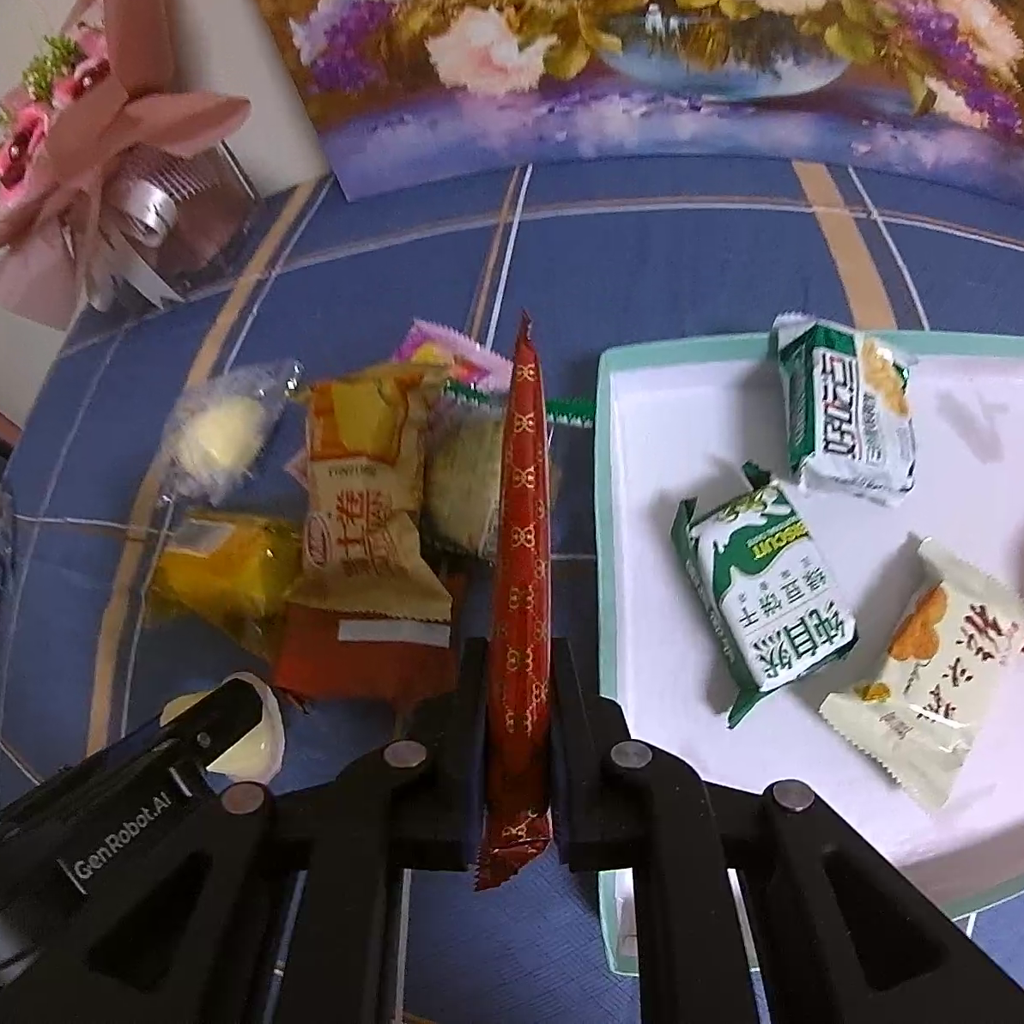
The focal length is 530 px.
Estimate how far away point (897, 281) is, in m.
0.21
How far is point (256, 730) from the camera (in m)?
0.17
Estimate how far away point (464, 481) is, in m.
0.20
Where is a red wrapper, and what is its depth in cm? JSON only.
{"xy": [517, 836], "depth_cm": 8.1}
